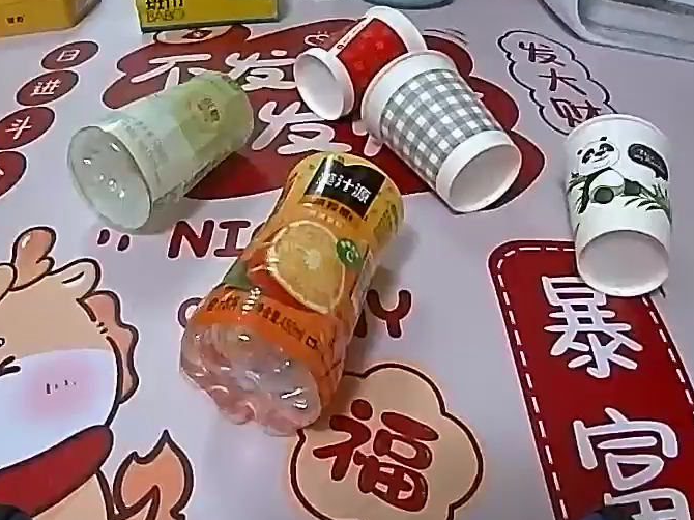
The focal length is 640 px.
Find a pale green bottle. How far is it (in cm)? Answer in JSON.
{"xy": [157, 148], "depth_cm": 32.4}
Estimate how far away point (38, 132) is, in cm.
44.4
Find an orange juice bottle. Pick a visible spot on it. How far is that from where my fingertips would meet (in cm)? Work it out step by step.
Where the fingertips would meet: at (297, 498), depth ≈ 13.1 cm
Orange juice bottle: at (293, 291), depth ≈ 24.1 cm
Forward = object depth − fingertip depth = 24.1 − 13.1 = 11.0 cm
Right of the fingertips ≈ -0.2 cm
Down from the fingertips ≈ -5.0 cm
Distance = √(forward² + right² + down²) = √(11.0² + (-0.2)² + (-5.0)²) = 12.1 cm
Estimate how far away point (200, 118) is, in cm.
34.9
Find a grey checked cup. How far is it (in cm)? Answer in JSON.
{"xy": [439, 128], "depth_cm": 34.0}
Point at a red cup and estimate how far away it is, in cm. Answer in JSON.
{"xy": [356, 56], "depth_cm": 40.2}
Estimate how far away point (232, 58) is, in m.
0.516
